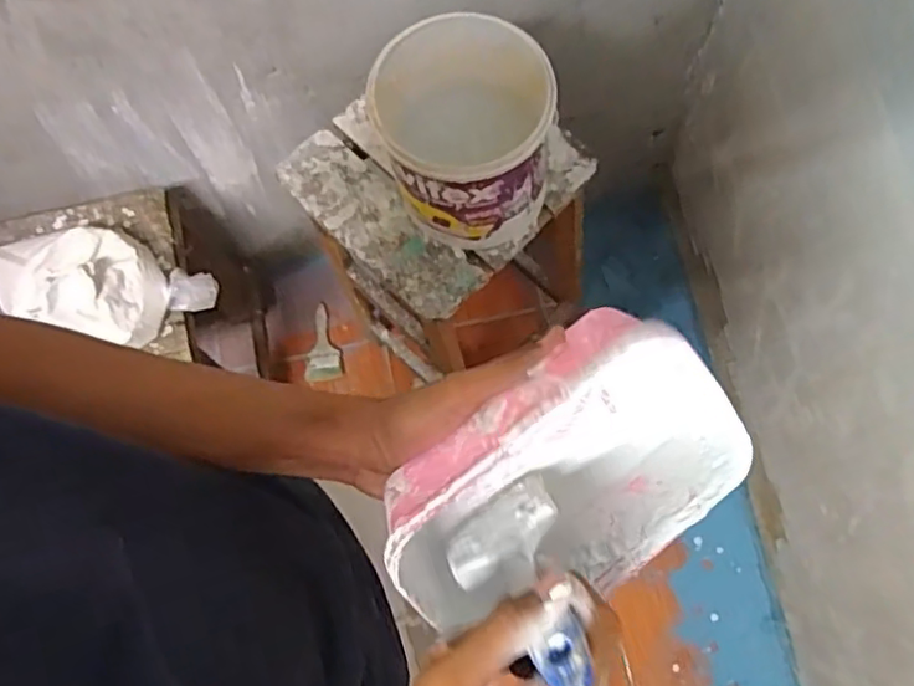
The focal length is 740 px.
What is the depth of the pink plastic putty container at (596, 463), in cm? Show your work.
Opposite edges: (413, 608), (705, 364)
True size ≈ 20.7 cm
Apparent size = sqrt((705 - 413)^2 + (608 - 364)^2) = 381 px
Depth = focal length * true size / apparent size = 740 * 20.7 / 381 = 40.2 cm
